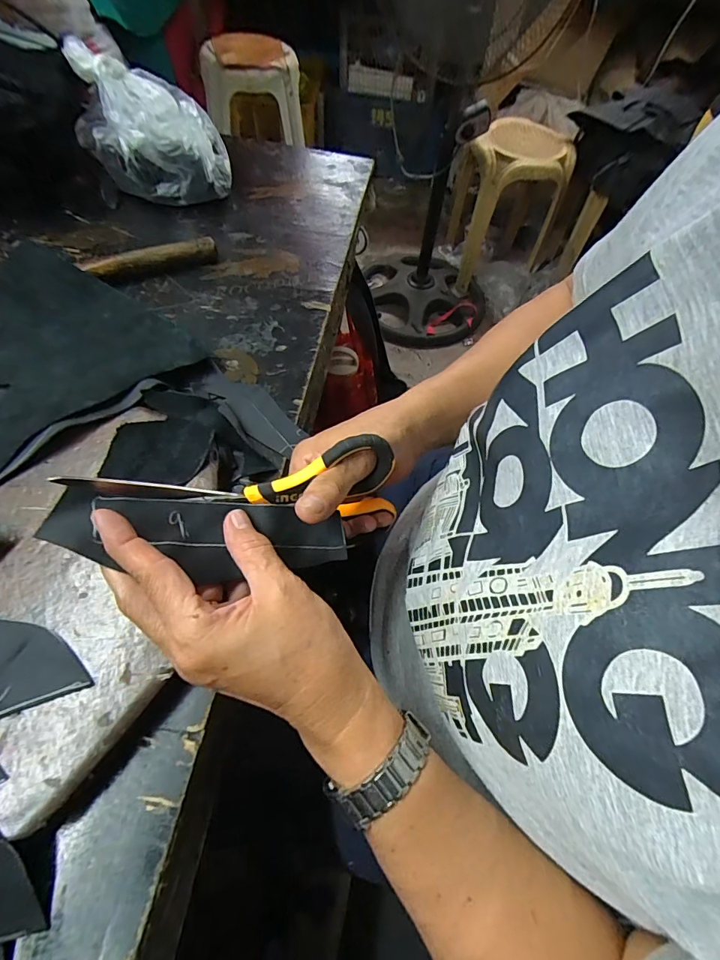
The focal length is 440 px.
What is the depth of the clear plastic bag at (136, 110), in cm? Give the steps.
Endpoints: (64, 39), (228, 194)
Physical size: about 26.2 cm
Size in the image = sqrt((228 - 64)^2 + (194 - 39)^2) = 226 px
Depth = focal length * physical size / size in the image = 440 * 26.2 / 226 = 51.0 cm
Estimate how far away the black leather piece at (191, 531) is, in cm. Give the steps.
Endpoints: (50, 512), (346, 557)
Physical size: about 17.1 cm
Size in the image = sqrt((346 - 50)^2 + (557 - 512)^2) = 299 px
Depth = focal length * physical size / size in the image = 440 * 17.1 / 299 = 25.2 cm
